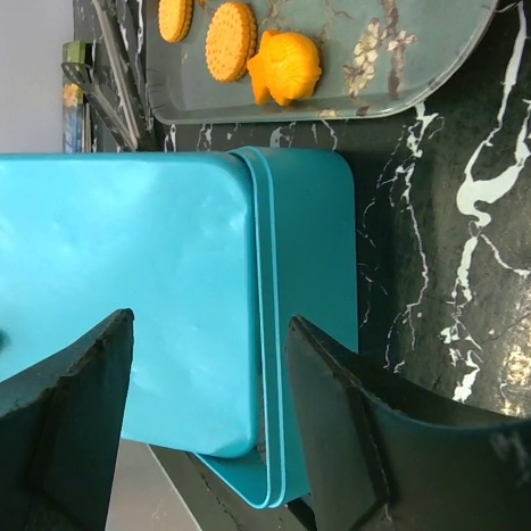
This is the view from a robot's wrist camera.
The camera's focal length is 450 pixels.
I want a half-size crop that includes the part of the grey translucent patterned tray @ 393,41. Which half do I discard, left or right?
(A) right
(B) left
(B) left
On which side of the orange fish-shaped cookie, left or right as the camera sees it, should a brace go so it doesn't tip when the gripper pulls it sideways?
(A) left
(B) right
(A) left
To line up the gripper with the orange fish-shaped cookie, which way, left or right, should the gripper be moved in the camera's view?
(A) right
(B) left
(A) right
